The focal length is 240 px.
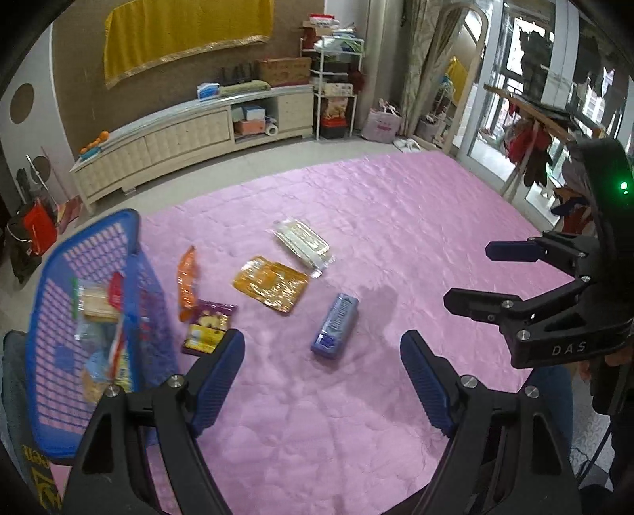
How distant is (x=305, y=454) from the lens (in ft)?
0.60

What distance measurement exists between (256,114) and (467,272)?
4.962ft

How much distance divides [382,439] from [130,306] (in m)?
0.26

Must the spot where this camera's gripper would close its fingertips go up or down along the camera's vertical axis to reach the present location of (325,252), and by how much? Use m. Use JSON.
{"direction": "up", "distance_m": 0.054}

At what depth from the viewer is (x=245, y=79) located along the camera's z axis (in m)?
1.24

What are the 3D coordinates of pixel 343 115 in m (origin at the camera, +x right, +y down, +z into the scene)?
(0.161, -1.103, 1.523)

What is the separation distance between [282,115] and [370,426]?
1.68m

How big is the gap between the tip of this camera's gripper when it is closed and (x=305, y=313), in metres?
0.16

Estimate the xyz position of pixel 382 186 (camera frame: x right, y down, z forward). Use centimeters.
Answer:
(12.7, -16.6, 47.6)

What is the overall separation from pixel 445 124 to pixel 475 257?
233.2 cm

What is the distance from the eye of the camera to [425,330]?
27.8 cm

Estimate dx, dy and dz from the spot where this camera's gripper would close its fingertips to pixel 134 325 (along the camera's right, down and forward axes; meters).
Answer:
(-0.134, 0.008, 0.002)

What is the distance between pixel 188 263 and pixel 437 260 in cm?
36.8

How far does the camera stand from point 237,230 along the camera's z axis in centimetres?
37.1

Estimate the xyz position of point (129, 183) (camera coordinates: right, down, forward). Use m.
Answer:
(-1.196, -0.518, 1.098)

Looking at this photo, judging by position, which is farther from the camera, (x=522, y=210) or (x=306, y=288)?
(x=522, y=210)

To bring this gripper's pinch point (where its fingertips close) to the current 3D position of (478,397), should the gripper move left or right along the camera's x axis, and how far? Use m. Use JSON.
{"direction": "right", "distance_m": 0.052}

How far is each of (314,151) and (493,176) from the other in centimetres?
136.0

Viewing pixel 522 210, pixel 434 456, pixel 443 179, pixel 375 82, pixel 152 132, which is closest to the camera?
pixel 434 456

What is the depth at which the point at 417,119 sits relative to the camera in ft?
5.68

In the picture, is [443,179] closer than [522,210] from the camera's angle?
Yes

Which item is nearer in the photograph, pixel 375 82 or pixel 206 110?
pixel 206 110

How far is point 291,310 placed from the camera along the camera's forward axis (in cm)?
28.8

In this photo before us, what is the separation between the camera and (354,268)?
1.098 feet

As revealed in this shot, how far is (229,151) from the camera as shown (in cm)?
137.7

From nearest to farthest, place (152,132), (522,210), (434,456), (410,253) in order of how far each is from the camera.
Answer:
(434,456) → (410,253) → (152,132) → (522,210)

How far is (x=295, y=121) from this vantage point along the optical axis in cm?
145.5
